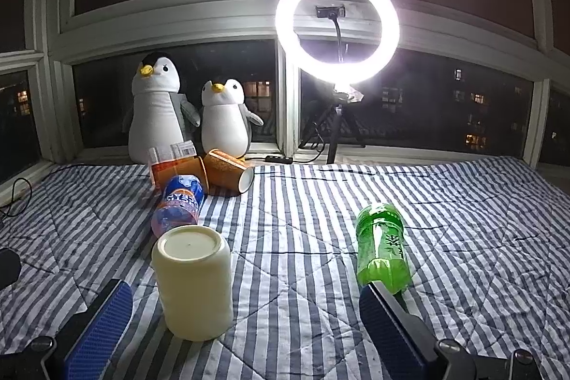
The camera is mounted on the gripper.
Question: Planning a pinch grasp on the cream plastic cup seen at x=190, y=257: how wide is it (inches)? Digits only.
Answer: 2.6

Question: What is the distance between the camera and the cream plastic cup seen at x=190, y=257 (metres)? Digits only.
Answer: 0.245

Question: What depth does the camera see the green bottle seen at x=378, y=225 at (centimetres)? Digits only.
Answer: 33.9

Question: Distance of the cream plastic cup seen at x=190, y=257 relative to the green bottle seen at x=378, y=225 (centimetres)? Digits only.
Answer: 23.0

